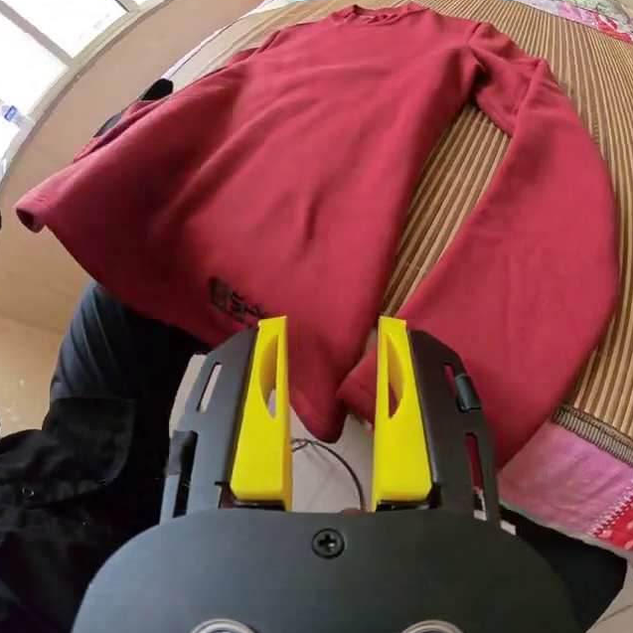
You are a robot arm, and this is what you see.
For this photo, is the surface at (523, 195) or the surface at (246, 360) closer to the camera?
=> The surface at (246, 360)
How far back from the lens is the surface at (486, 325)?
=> 0.159 m
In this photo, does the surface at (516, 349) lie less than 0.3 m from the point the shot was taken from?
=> Yes
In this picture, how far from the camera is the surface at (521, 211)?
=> 0.175 m
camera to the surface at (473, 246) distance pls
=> 0.179 m
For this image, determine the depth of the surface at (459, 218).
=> 0.199 m
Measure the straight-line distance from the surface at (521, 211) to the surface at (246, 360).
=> 0.225 m
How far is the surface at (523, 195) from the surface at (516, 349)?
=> 0.130 m
